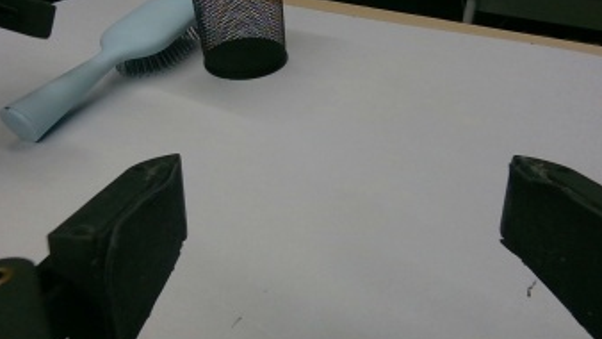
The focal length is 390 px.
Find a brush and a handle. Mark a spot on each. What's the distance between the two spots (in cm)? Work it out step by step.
Brush: pixel (150, 38), depth ≈ 35.2 cm
Handle: pixel (32, 113), depth ≈ 27.9 cm
Difference across the image ≈ 9.4 cm
Depth difference = 35.2 - 27.9 = 7.3 cm
Distance = √(difference across the image² + depth difference²) = √(9.4² + 7.3²) = 11.9 cm
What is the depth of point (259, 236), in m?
0.216
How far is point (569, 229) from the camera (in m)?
0.073
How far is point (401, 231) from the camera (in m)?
0.216
